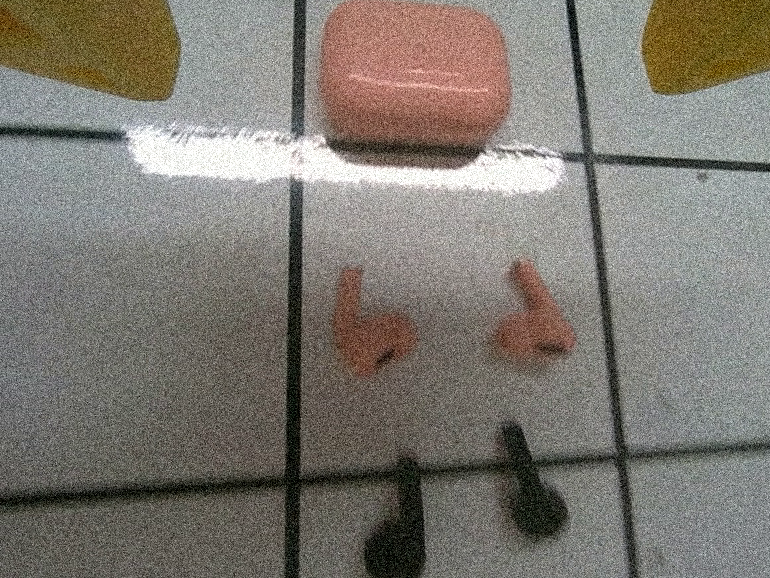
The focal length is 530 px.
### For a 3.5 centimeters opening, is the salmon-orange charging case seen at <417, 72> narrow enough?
Nope.

